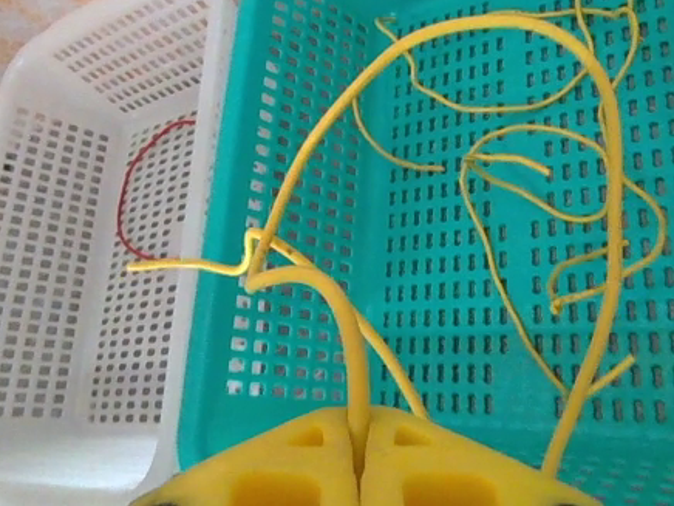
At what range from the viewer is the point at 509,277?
12.63 inches

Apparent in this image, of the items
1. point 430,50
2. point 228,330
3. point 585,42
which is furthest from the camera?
point 430,50

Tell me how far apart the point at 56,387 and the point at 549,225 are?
39.7 centimetres

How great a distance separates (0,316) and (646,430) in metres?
0.45

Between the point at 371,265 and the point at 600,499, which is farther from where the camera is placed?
the point at 371,265

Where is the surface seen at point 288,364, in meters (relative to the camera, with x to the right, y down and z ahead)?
(-0.025, 0.059, 0.327)

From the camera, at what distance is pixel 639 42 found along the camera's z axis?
0.31m

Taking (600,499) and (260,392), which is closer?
(600,499)

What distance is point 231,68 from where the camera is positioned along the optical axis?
33.9 centimetres

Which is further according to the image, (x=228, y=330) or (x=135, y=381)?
(x=135, y=381)

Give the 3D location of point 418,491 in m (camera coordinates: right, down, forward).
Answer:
(0.010, 0.028, 0.072)

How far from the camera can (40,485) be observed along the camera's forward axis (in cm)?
35.2

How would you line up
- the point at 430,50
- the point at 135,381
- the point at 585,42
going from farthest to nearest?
1. the point at 135,381
2. the point at 430,50
3. the point at 585,42

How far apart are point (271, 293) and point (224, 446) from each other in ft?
0.26

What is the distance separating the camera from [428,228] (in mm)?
357

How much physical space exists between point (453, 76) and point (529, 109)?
6.1 cm

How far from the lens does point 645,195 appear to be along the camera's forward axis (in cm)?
27.9

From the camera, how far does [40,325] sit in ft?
1.62

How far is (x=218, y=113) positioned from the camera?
34.6 cm

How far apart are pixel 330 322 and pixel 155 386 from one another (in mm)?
176

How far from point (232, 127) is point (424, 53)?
0.480 ft

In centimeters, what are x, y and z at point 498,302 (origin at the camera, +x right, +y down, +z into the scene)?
(8.6, 2.6, 32.1)

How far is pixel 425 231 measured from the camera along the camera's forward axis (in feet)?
1.17
